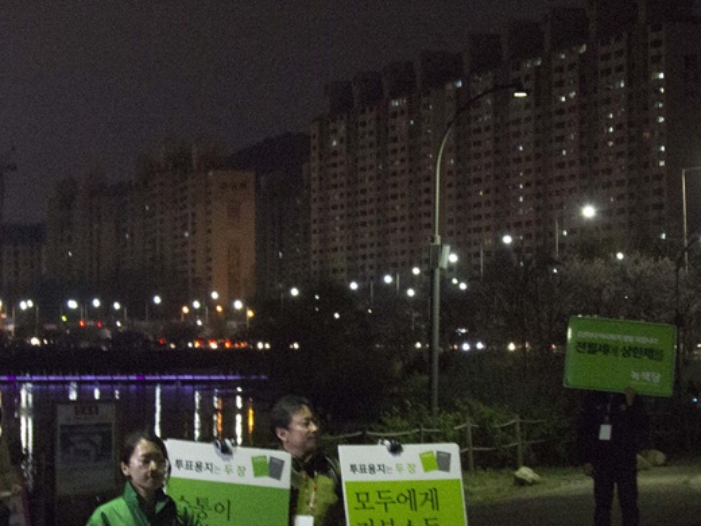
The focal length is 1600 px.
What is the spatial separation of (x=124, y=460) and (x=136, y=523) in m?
0.32

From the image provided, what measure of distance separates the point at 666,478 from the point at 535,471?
9.33ft

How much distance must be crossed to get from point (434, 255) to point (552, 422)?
4.65 metres

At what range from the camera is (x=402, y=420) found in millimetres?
27135

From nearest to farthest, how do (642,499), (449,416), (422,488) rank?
(422,488) → (642,499) → (449,416)

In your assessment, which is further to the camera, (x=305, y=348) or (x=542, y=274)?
(x=305, y=348)

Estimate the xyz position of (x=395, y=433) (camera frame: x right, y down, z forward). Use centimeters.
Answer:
(71, 270, 2512)

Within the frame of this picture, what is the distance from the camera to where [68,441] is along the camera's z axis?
65.3 ft

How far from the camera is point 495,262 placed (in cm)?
5277

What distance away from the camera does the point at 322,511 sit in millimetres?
7873

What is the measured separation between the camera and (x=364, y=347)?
2424 inches

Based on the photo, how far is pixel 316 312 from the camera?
62920 mm

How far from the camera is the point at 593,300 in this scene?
164 feet

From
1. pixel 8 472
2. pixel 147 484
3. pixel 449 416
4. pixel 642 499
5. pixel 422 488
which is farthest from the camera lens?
pixel 449 416

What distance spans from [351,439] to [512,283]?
2626cm

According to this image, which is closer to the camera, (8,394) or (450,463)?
(450,463)

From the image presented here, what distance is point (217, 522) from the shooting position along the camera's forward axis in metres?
7.79

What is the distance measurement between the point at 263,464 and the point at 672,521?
1122 centimetres

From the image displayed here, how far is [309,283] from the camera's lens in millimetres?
67766

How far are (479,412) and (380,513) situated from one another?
18.8 m

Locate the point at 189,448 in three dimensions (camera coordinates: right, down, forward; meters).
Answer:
(-0.79, 0.91, 7.83)

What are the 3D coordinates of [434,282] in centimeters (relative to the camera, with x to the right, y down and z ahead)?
(134, 32, 2541)

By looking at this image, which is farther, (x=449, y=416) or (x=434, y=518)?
(x=449, y=416)
